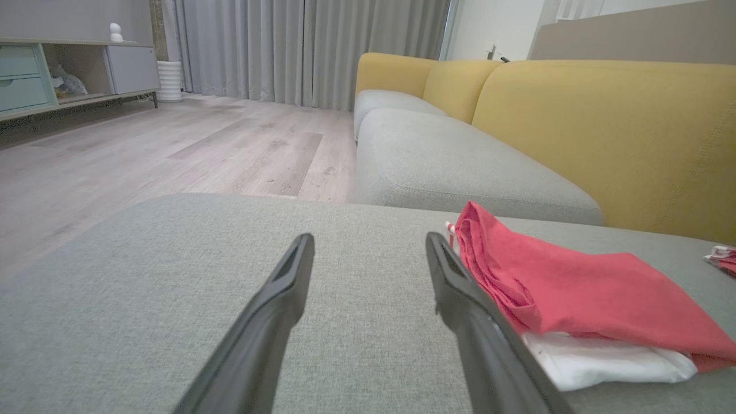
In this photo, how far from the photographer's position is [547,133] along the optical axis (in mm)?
937

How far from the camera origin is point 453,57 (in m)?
2.725

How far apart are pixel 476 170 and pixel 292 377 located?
61.6cm

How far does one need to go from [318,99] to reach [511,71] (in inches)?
100.35

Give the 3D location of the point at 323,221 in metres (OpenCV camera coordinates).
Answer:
(-0.053, 0.002, 0.338)

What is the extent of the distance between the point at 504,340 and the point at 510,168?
74.2cm

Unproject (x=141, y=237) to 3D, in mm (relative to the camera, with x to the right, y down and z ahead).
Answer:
(-228, 18, 277)

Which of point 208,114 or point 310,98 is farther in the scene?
point 310,98

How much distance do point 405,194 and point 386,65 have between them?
241.1cm

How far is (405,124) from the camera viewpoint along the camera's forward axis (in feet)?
3.452

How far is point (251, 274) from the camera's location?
0.778 feet

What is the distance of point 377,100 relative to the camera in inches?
71.76

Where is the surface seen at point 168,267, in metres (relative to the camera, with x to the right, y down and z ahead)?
(-0.172, 0.041, 0.238)

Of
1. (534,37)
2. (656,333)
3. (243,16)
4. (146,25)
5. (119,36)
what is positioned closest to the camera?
(656,333)

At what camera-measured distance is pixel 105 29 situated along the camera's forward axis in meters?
2.010

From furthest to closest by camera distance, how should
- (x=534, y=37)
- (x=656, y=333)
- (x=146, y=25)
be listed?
(x=146, y=25) → (x=534, y=37) → (x=656, y=333)

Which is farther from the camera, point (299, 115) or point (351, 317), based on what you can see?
point (299, 115)

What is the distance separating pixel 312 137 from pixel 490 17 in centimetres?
159.9

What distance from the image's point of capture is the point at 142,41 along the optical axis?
238.5cm

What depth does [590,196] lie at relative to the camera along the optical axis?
0.743 metres

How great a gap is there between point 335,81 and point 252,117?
4.125 feet

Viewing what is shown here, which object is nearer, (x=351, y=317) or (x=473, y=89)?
(x=351, y=317)

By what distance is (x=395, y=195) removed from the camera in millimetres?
592
